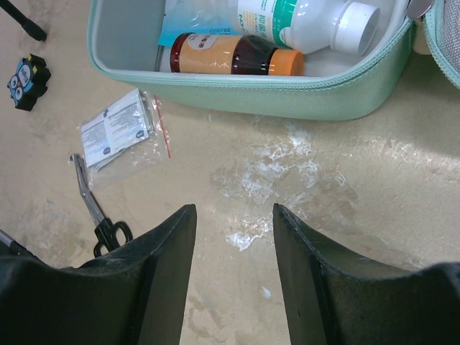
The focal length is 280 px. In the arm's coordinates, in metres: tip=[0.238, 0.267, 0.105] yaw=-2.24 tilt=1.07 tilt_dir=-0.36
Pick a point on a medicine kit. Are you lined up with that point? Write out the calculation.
Medicine kit: at (133, 53)
Going straight down, the gripper lands at: (288, 209)
Gap right in the image ≈ -0.116 m
Gap up in the image ≈ 0.135 m
Image right, in the arm's axes = (cos(yaw), sin(yaw)) = (cos(-2.24), sin(-2.24)) = (-0.620, -0.784)
Image up, in the arm's axes = (-sin(yaw), cos(yaw)) = (0.784, -0.620)
Move = gap right · image right + gap up · image up = -0.116 · (-0.620, -0.784) + 0.135 · (0.784, -0.620) = (0.178, 0.007) m
Target = tip + move = (0.238, 0.267) + (0.178, 0.007) = (0.416, 0.274) m
Length of the move = √(0.178² + 0.007²) = 0.178 m
Lined up (within 0.02 m)? 0.178 ≥ 0.02, so no
